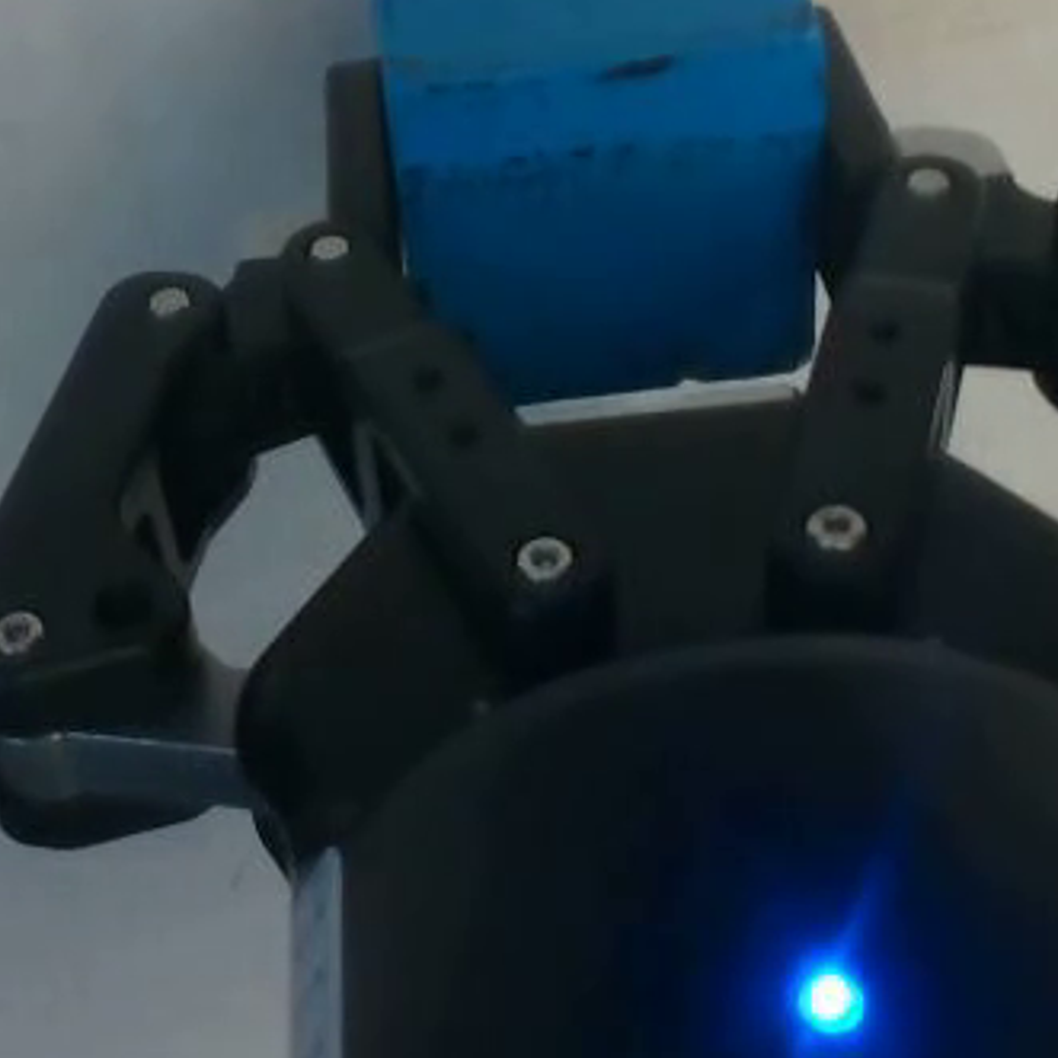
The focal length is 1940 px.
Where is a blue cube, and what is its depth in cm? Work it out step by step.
Position in the image: (647, 202)
Endpoints: (395, 158), (823, 105)
Apparent span = sqrt((823 - 395)^2 + (158 - 105)^2) = 431 px
Actual span: about 4.4 cm
Distance = focal length * actual span / apparent span = 1940 * 4.4 / 431 = 19.8 cm
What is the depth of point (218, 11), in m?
0.32
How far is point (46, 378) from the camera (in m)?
0.36
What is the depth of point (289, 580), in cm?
39.0
